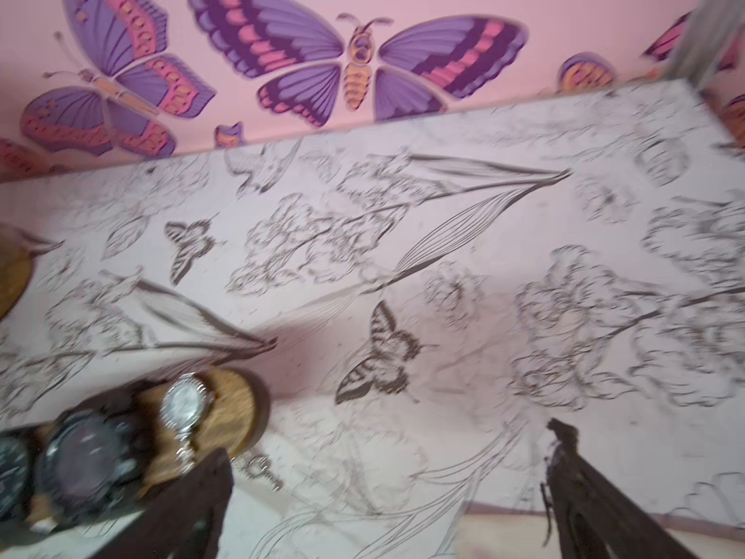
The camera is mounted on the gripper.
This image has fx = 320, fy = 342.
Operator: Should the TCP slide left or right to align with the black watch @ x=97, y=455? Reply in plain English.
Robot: To reach the black watch @ x=97, y=455, the hand has to go left.
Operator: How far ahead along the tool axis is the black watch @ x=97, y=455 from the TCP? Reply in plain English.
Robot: Counting only the direction the gripper points, the black watch @ x=97, y=455 is ahead of the jaw tips by 0.052 m.
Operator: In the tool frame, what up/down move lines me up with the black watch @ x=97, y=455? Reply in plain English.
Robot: The up/down move of the end effector in its own frame that lines it up with the black watch @ x=97, y=455 is 0.066 m down.
